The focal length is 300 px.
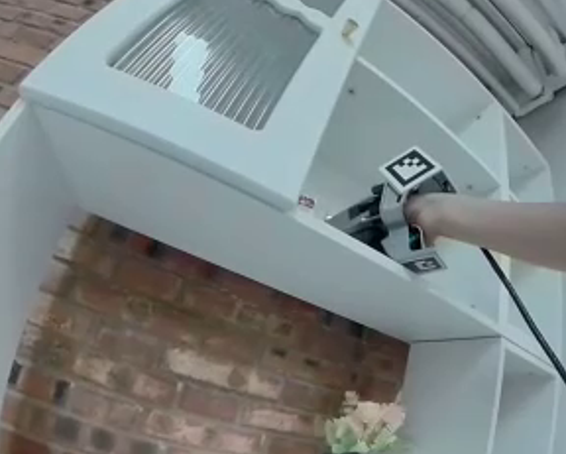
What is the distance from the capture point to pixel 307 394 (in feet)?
1.777

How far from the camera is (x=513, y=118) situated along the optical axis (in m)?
1.454

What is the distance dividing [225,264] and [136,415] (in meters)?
0.310

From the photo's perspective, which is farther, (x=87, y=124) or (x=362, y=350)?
(x=362, y=350)

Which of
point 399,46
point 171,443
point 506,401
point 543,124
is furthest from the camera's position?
point 543,124

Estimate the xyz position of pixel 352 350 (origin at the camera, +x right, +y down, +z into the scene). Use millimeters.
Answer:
(155, 277, 614)

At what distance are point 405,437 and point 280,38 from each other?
0.718 meters

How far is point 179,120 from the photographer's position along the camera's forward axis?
29.0 centimetres

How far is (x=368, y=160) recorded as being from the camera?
64.0 cm

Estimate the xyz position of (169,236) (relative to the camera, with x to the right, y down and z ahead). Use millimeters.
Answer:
(-181, 11, 478)

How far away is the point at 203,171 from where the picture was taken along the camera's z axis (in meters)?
0.299

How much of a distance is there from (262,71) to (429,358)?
0.571 m

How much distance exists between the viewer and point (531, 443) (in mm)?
391

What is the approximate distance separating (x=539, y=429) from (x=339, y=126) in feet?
2.584

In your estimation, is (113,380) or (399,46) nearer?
(113,380)

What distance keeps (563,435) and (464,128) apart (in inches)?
39.83

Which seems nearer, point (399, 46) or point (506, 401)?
point (506, 401)

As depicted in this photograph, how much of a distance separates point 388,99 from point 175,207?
392 mm

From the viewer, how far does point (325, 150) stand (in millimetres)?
660

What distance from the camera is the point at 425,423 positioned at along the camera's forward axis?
17.00 inches

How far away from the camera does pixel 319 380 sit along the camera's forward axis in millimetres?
562

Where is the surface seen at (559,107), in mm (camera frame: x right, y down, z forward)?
(1385, -742, 1192)

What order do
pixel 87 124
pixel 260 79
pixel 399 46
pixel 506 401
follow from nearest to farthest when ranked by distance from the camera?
pixel 87 124 < pixel 260 79 < pixel 506 401 < pixel 399 46
